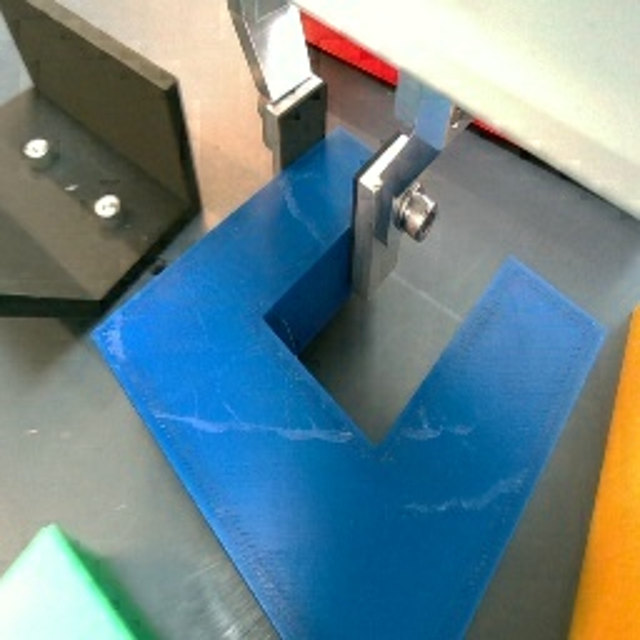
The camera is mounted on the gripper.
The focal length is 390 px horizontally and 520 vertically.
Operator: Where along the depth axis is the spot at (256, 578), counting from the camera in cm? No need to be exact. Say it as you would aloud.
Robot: eight centimetres
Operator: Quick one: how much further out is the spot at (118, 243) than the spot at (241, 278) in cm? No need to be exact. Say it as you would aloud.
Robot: five centimetres
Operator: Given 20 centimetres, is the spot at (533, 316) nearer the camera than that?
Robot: yes
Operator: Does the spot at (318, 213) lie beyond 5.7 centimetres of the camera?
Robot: yes
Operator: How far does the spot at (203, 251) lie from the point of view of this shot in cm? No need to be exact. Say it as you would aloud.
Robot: twelve centimetres
